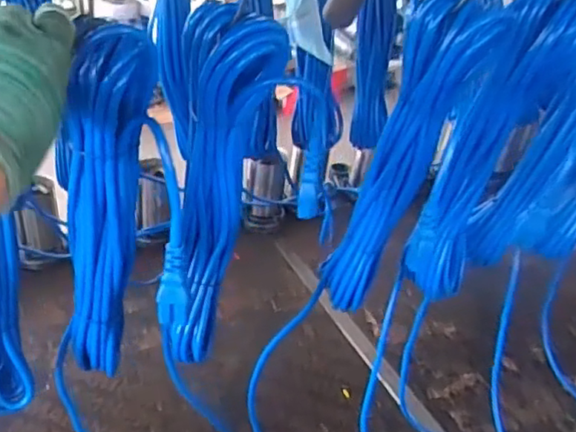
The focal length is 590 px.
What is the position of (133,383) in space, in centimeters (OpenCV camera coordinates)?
(-27.0, 29.2, 98.5)

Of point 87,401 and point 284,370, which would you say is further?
point 284,370

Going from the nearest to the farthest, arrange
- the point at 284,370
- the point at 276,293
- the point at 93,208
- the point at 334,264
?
1. the point at 93,208
2. the point at 334,264
3. the point at 284,370
4. the point at 276,293

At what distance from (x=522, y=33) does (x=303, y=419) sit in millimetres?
638

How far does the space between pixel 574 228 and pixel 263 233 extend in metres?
0.742

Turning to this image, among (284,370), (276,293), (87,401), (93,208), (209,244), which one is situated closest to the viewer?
(93,208)

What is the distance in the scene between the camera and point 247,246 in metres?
1.357

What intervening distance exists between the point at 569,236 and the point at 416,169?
0.305 meters

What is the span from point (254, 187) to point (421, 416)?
603 mm

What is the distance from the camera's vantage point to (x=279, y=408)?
0.959 metres

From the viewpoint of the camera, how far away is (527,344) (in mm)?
1101

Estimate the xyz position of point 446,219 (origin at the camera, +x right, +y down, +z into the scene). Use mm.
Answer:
(171, 7, 695)

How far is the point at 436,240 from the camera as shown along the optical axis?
0.708m

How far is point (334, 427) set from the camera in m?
0.945

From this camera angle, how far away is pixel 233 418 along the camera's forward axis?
928 mm

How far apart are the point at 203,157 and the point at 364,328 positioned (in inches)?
28.53

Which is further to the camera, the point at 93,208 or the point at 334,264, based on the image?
the point at 334,264

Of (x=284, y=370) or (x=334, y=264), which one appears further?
(x=284, y=370)

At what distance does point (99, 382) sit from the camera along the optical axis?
0.968 meters

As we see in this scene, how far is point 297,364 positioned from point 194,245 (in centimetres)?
56.8

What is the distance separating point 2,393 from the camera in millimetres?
498

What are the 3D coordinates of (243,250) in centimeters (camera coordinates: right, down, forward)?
(-10.5, 8.0, 134.1)

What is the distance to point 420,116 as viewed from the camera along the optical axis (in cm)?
57.5
